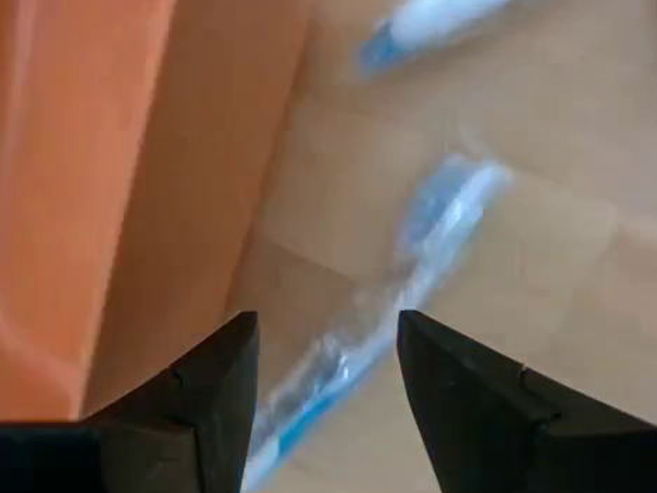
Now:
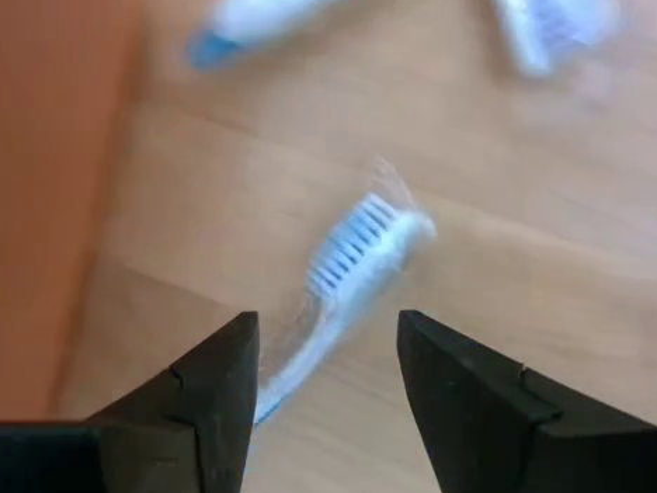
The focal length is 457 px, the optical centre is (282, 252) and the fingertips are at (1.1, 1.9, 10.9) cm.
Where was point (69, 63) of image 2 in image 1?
[252, 71]
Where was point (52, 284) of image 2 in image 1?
[215, 257]
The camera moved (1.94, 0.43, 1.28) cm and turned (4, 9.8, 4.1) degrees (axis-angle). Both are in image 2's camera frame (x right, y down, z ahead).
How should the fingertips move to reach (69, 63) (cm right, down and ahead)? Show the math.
In image 1: (252, 71)
Lens distortion: small
Corrected for the turn = (252, 71) rotated by (-4, -9.8, -4.1) degrees = (162, 108)
Parallax in x = 162 - 69 = 93 px
Pixels from centre = 162 - 282 = -120 px
Depth = (focal length * move right - pixels from centre * move ahead) / parallax = (457 * 1.94 - (-120) * 1.28) / 93 = (886.58 - (-153.6)) / 93 = 1040.18 / 93 = 11.2 cm
Right of the camera = (x - centre x) * depth / focal length = (69 - 282) * 11.2 / 457 = -5.2 cm
Down from the camera = (y - centre y) * depth / focal length = (63 - 252) * 11.2 / 457 = -4.6 cm
From the fingertips = (right, down, depth) - fingertips = (-5.2, -4.6, 11.2) - (1.1, 1.9, 10.9) = (-6.3, -6.5, 0.3) cm
Between the fingers? no
